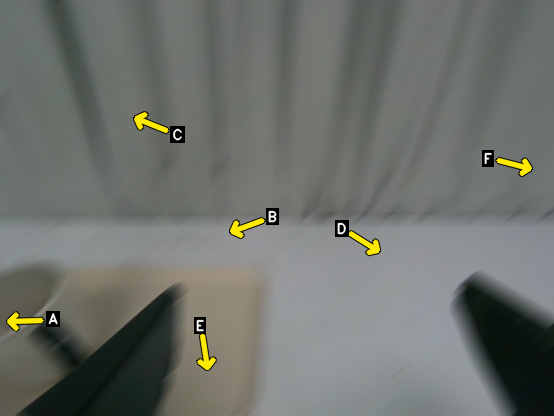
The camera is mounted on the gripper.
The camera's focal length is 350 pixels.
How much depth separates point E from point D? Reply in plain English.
Point D is 18.9 centimeters farther back.
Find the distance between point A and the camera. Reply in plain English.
Roughly 33.9 centimeters.
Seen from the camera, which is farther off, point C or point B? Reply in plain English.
It's point B.
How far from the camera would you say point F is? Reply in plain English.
Close to 55.1 centimeters.
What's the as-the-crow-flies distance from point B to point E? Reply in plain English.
I'd say 27.1 centimeters.
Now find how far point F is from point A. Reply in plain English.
Straight line: 72.7 centimeters.
